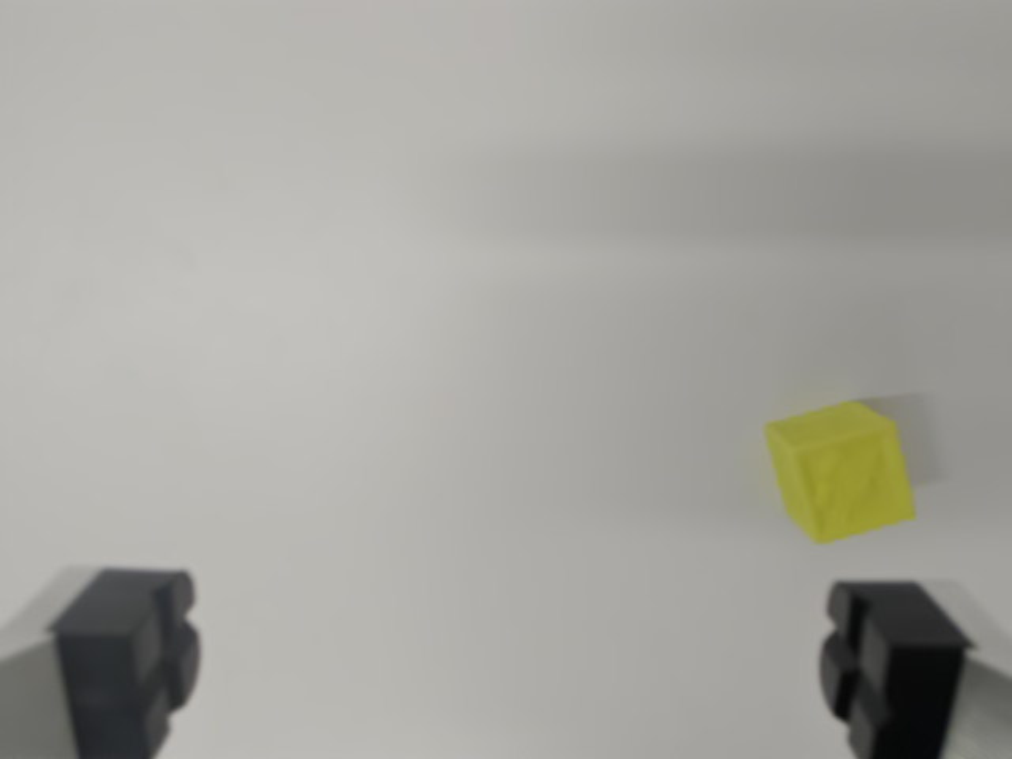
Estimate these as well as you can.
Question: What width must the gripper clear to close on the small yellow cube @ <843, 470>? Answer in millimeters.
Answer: 65

